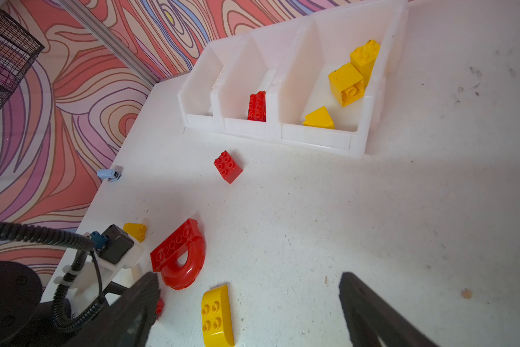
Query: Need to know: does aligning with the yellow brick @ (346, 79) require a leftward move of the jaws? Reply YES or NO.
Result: NO
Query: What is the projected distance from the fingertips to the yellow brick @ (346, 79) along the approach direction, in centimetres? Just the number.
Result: 23.5
